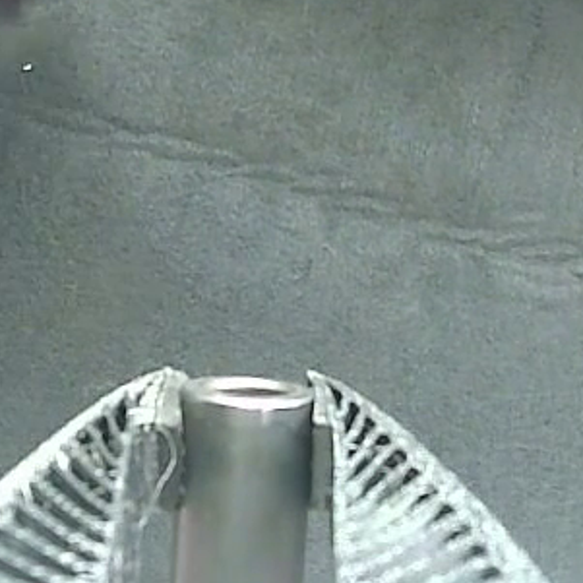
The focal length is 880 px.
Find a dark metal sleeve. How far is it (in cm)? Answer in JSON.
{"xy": [239, 537], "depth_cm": 13.1}
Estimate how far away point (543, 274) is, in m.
0.356
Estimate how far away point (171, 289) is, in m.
0.332
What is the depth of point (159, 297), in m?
0.330
